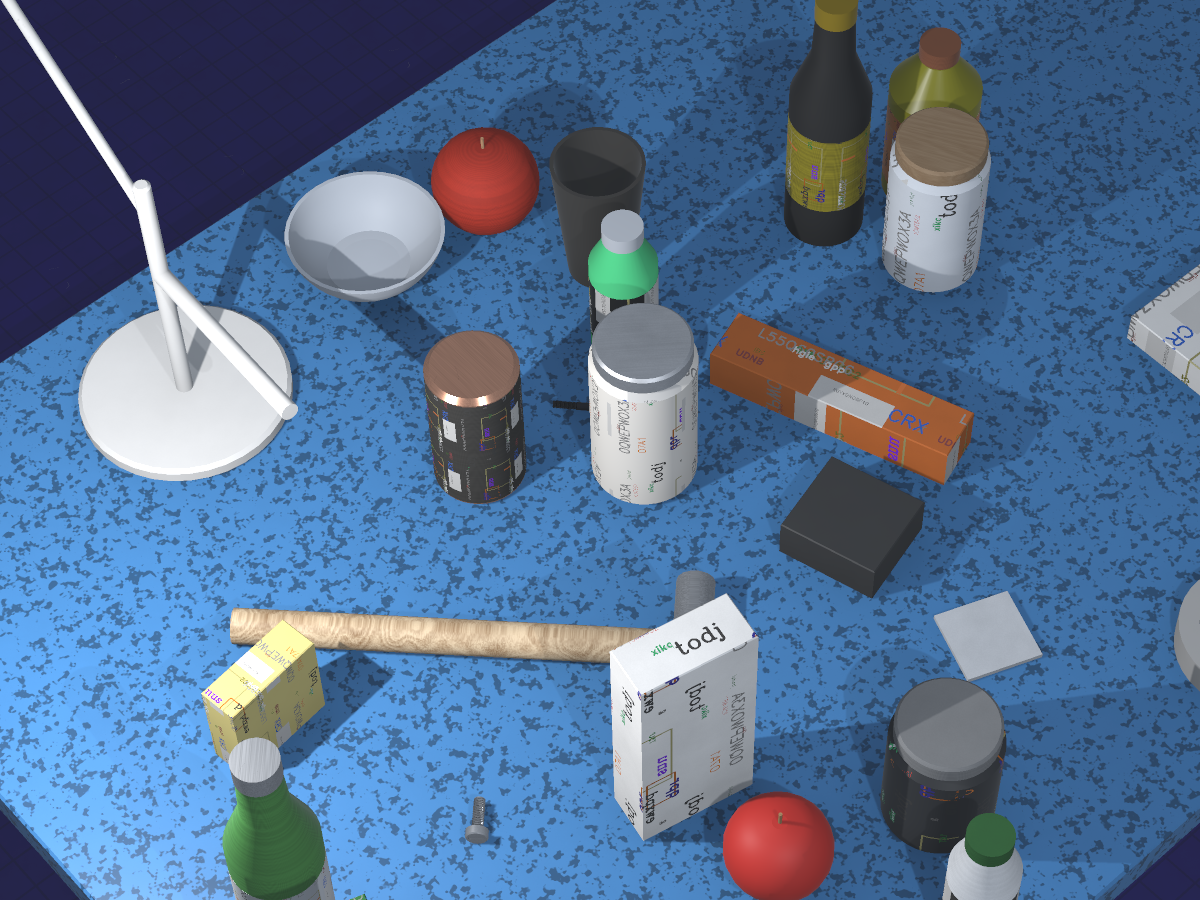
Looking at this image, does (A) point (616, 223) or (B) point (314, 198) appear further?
(B) point (314, 198)

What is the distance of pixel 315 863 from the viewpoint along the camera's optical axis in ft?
5.882

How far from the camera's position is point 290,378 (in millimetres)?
2162

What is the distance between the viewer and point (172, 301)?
2.074 meters

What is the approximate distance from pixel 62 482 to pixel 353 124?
1375 mm

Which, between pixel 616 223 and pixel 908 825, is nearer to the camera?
pixel 908 825

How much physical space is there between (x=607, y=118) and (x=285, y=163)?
1144mm

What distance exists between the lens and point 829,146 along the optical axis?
215.1 cm

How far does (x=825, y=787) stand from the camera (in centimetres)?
196.7

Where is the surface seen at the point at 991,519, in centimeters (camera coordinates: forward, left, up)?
(209.1, -27.5, -4.9)

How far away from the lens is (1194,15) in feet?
7.792

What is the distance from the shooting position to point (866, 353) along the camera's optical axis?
7.153 ft

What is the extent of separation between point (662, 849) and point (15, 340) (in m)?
1.531

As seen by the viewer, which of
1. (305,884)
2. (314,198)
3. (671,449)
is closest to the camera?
(305,884)

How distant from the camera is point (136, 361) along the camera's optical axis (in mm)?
2172

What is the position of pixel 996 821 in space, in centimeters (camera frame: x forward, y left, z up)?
(180.1, -24.0, -22.5)

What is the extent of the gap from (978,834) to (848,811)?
173 mm

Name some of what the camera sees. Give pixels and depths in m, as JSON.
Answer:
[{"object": "jar", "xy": [643, 403], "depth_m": 2.002}, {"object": "hammer", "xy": [462, 630], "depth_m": 2.015}]
